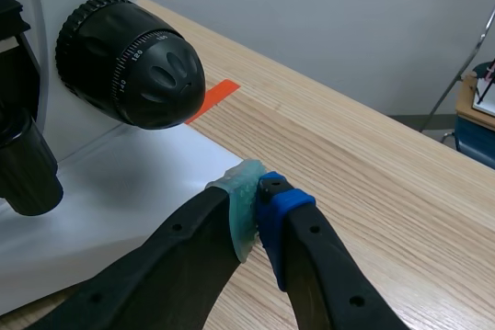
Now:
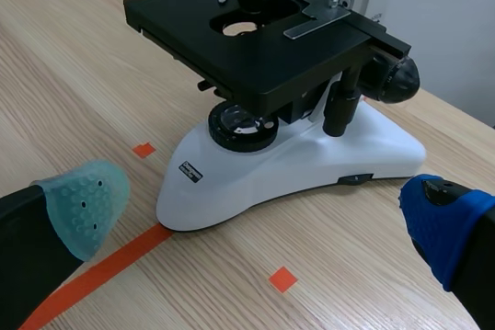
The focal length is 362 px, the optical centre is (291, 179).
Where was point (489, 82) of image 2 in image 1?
[425, 54]
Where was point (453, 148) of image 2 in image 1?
[344, 166]
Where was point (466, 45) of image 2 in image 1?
[395, 15]
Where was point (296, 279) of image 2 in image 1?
out of view
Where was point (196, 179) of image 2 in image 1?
out of view
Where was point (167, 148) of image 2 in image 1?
out of view
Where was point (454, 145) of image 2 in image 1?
[347, 161]
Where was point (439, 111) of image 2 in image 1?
[328, 109]
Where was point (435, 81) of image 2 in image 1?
[368, 58]
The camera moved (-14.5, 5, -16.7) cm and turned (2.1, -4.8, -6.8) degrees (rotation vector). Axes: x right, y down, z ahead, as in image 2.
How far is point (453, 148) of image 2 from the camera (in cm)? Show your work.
Match in image 1: (344, 166)
Lens distortion: small
Without the rotation = (344, 166) rotated by (-2.1, 4.8, 6.8) degrees = (376, 187)
Shift in x = 376 - 453 = -77 px
Pixels from centre = 376 - 291 = 85 px
Depth = (focal length * move right - pixels from centre * move ahead) / shift = (362 * (-14.5) - 85 * (-16.7)) / (-77) = (-5249 - (-1419.5)) / (-77) = -3829.5 / (-77) = 49.7 cm
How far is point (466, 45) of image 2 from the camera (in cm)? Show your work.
Match in image 1: (395, 15)
Lens distortion: small
Without the rotation = (395, 15) rotated by (-2.1, 4.8, 6.8) degrees = (445, 41)
Shift in x = 445 - 466 = -21 px
Pixels from centre = 445 - 291 = 154 px
Depth = (focal length * move right - pixels from centre * move ahead) / shift = (362 * (-14.5) - 154 * (-16.7)) / (-21) = (-5249 - (-2571.8)) / (-21) = -2677.2 / (-21) = 127.5 cm
